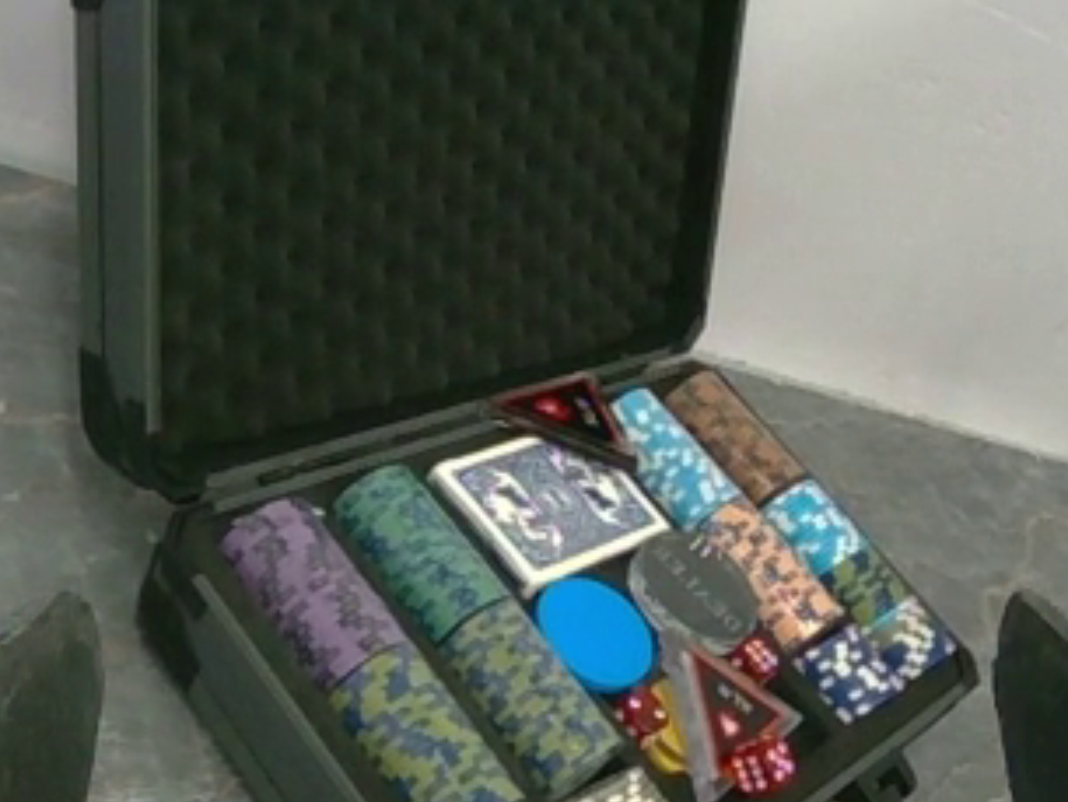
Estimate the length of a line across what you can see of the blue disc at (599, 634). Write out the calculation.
Physical size ≈ 5.1 cm
Endpoints: (549, 584), (643, 678)
Size in pixels = √((643 - 549)² + (678 - 584)²) = 133 px
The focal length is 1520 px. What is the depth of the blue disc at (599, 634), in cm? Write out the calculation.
Depth = focal length × physical size / size in pixels = 1520 × 5.1 / 133 = 58.3 cm
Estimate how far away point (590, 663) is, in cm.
56.7
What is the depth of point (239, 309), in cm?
54.4
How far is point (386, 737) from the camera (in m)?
0.496
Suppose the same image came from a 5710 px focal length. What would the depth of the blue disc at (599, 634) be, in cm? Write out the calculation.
Depth = focal length × physical size / size in pixels = 5710 × 5.1 / 133 = 219.0 cm
